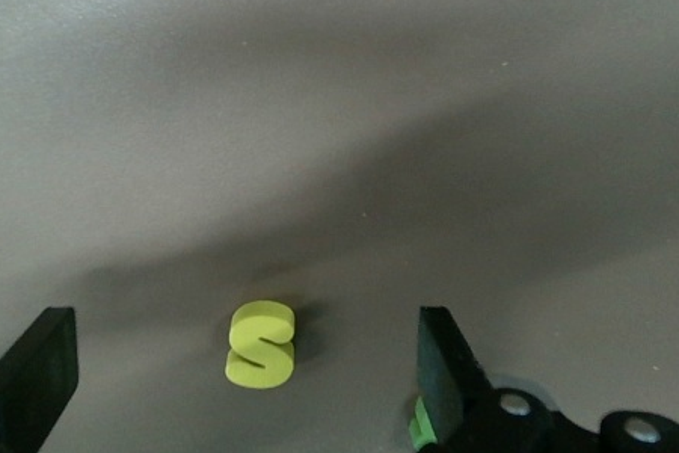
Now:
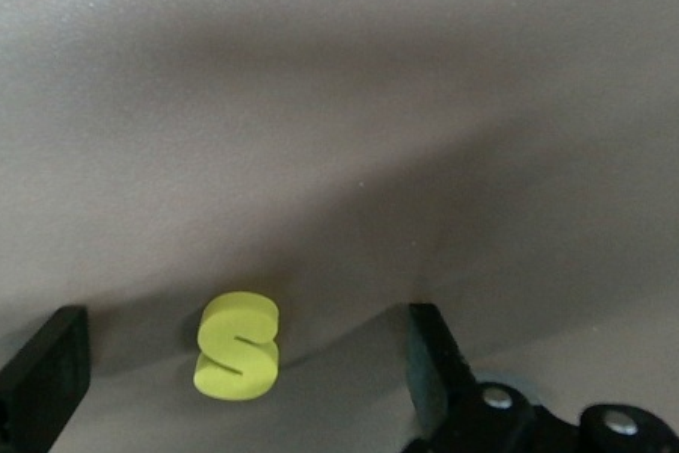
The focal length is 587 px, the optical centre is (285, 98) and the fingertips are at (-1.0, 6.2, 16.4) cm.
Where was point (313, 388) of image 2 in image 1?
[323, 379]
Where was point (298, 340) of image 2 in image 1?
[311, 340]
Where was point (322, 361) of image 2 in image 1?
[334, 356]
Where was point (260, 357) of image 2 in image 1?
[279, 355]
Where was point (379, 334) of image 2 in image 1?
[386, 332]
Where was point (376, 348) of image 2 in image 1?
[383, 345]
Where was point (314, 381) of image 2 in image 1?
[324, 373]
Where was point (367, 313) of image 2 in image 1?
[375, 312]
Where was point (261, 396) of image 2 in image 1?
[280, 385]
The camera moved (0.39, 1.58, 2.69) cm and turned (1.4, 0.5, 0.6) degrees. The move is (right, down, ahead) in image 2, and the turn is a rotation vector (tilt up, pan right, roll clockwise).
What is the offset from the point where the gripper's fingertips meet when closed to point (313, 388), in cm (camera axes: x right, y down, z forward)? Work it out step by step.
Match in image 1: (323, 379)
Lens distortion: small
Without the rotation = (323, 379) rotated by (-1.4, -0.5, -0.6) degrees = (321, 396)
Parallax in x = 321 − 313 = 8 px, too small to triangulate
Estimated depth ≈ 14.9 cm
Right of the camera = (x − centre x) × depth ÷ focal length = (313 − 285) × 14.9 ÷ 587 = 0.7 cm
Down from the camera = (y − centre y) × depth ÷ focal length = (388 − 98) × 14.9 ÷ 587 = 7.4 cm
Offset = (right, down, depth) − fingertips = (0.7, 7.4, 14.9) − (-1.0, 6.2, 16.4) = (1.7, 1.2, -1.5) cm
Between the fingers? maybe
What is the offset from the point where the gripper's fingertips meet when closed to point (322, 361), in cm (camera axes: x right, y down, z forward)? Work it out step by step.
Match in image 1: (334, 356)
Lens distortion: small
Without the rotation = (334, 356) rotated by (-1.4, -0.5, -0.6) degrees = (332, 373)
Parallax in y = 373 − 361 = 12 px
Pixels from centre = 373 − 98 = 275 px
Depth = (focal length × move down − pixels from centre × move ahead) ÷ parallax = (587 × 1.58 − 275 × 2.69) ÷ 12 = (927.46 − 739.75) ÷ 12 = 187.71 ÷ 12 = 15.6 cm
Right of the camera = (x − centre x) × depth ÷ focal length = (322 − 285) × 15.6 ÷ 587 = 1.0 cm
Down from the camera = (y − centre y) × depth ÷ focal length = (361 − 98) × 15.6 ÷ 587 = 7.0 cm
Offset = (right, down, depth) − fingertips = (1.0, 7.0, 15.6) − (-1.0, 6.2, 16.4) = (2.0, 0.8, -0.8) cm
Between the fingers? maybe
